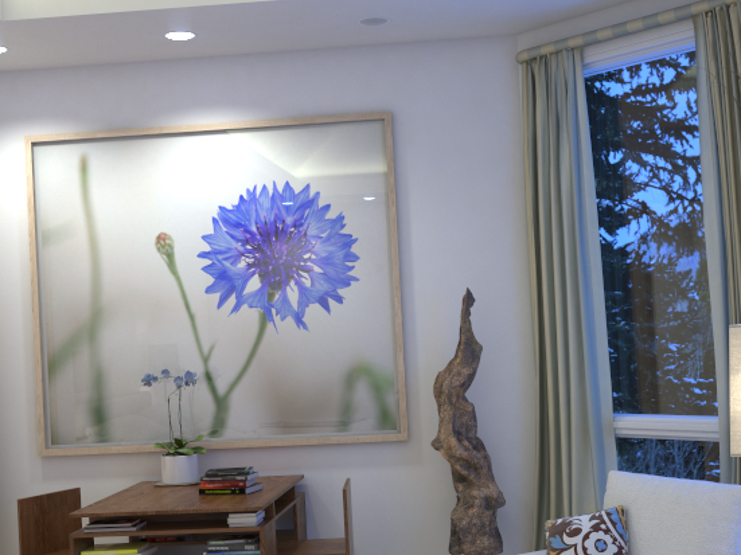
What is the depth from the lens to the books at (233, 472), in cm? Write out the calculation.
Edge pixels: (204, 474), (255, 472)
Physical size parallel to the image plane ≈ 21.0 cm
Size in pixels = √((255 - 204)² + (474 - 472)²) = 51 px
Focal length ≈ 1190 px
Depth = focal length · physical size / size in pixels = 1190 · 21.0 / 51 = 490.0 cm
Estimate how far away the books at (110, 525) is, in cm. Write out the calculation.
Edge pixels: (83, 528), (144, 523)
Physical size parallel to the image plane ≈ 23.8 cm
Size in pixels = √((144 - 83)² + (528 - 523)²) = 61 px
Depth = focal length · physical size / size in pixels = 1190 · 23.8 / 61 = 464.3 cm
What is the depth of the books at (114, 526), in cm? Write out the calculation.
Edge pixels: (82, 529), (145, 524)
Physical size parallel to the image plane ≈ 24.0 cm
Size in pixels = √((145 - 82)² + (529 - 524)²) = 63 px
Depth = focal length · physical size / size in pixels = 1190 · 24.0 / 63 = 453.3 cm
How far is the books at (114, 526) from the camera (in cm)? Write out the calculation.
Edge pixels: (82, 529), (145, 524)
Physical size parallel to the image plane ≈ 24.0 cm
Size in pixels = √((145 - 82)² + (529 - 524)²) = 63 px
Depth = focal length · physical size / size in pixels = 1190 · 24.0 / 63 = 453.3 cm
